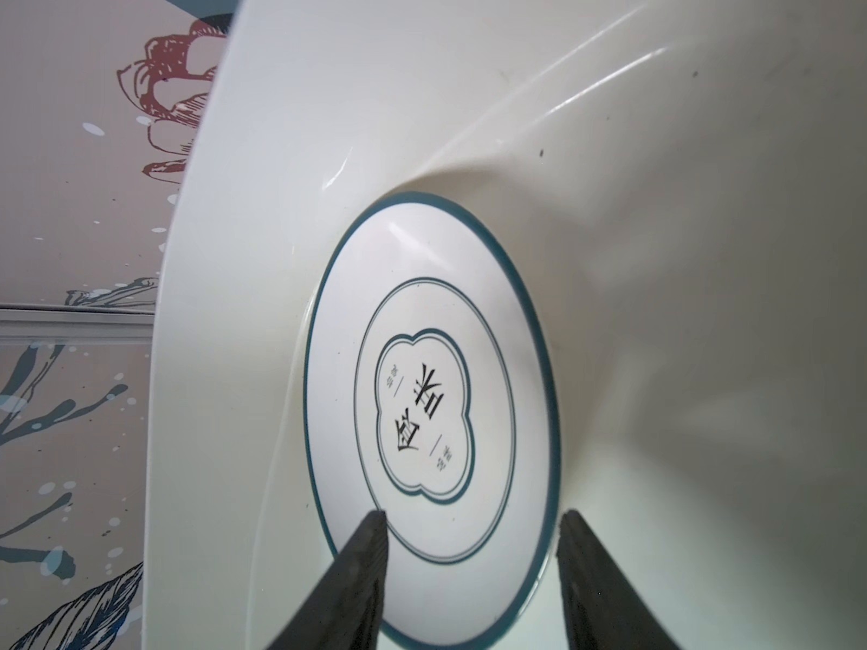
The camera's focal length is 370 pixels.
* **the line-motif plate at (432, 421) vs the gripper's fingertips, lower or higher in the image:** higher
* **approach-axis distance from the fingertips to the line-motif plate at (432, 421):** 63 millimetres
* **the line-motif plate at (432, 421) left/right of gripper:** left
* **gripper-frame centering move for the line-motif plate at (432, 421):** left: 16 millimetres and down: 22 millimetres
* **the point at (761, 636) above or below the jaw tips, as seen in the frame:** below
